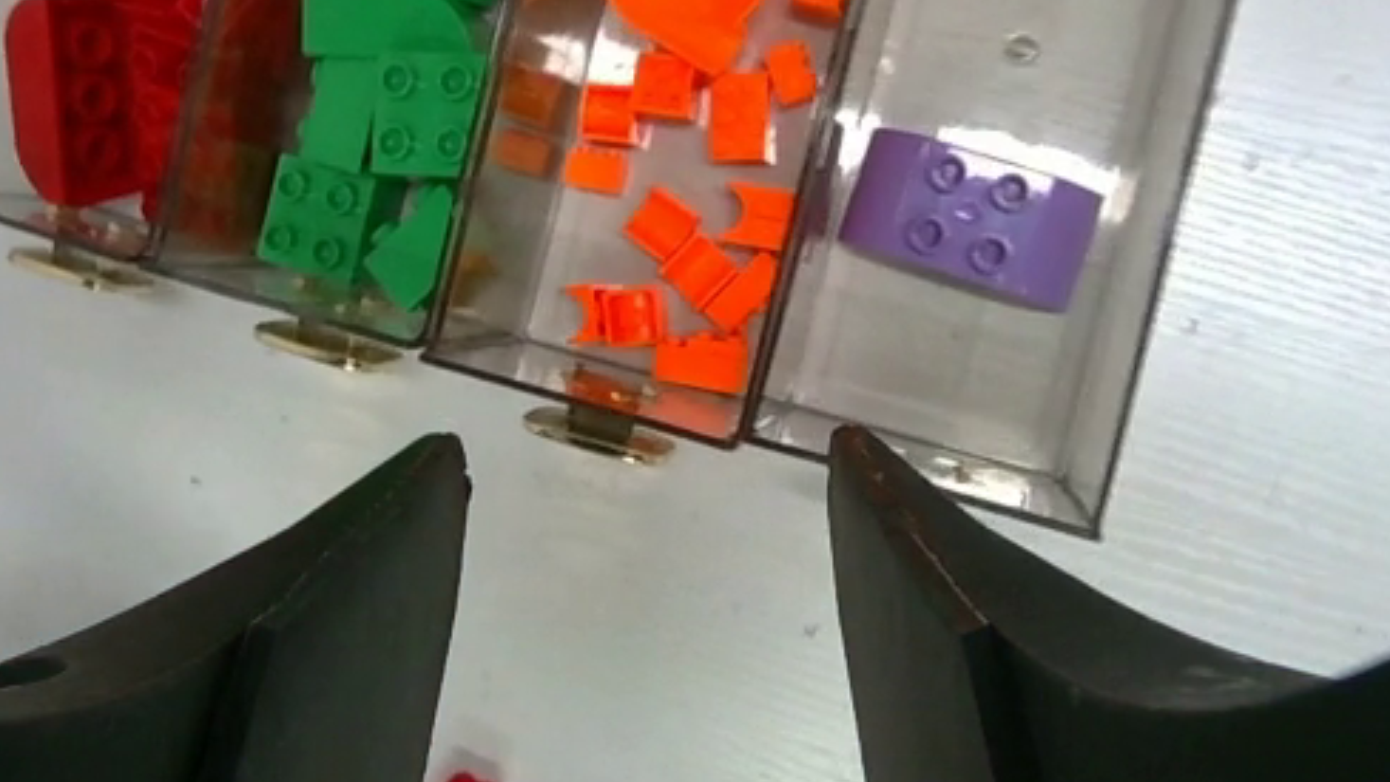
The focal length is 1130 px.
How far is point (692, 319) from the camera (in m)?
0.315
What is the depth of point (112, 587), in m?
0.359
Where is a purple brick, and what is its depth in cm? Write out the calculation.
Location: (984, 223)
Opposite edges: (858, 183), (1085, 255)
Apparent size = √((1085 − 858)² + (255 − 183)²) = 238 px
Real size ≈ 6.0 cm
Depth = focal length × real size ÷ apparent size = 1130 × 6.0 ÷ 238 = 28.5 cm
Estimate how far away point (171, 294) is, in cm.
35.3
